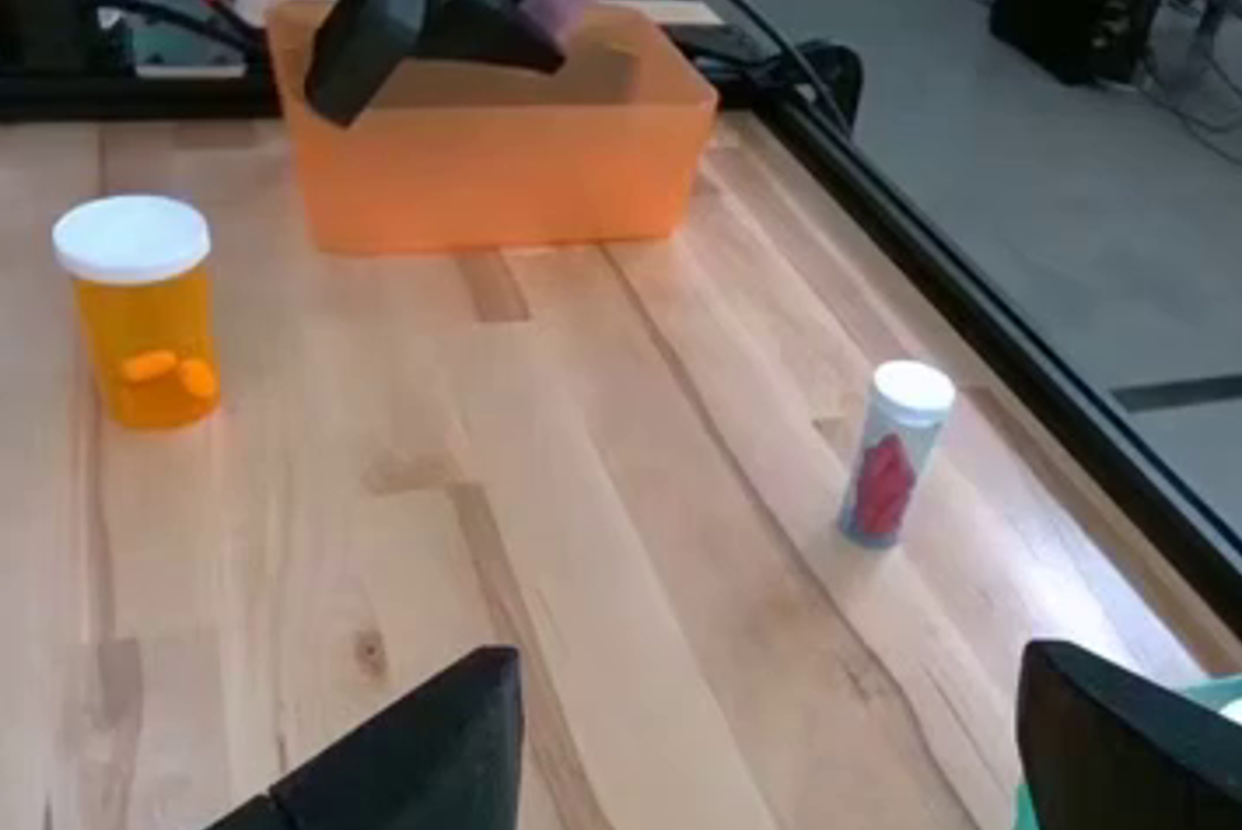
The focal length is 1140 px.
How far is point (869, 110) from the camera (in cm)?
294.0
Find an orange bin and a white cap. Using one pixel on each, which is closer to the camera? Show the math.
Orange bin: pixel (498, 155), depth ≈ 48.0 cm
White cap: pixel (131, 239), depth ≈ 35.4 cm
Comparison: 35.4 < 48.0
Closer: white cap
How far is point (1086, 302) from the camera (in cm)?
231.7
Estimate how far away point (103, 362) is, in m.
0.368
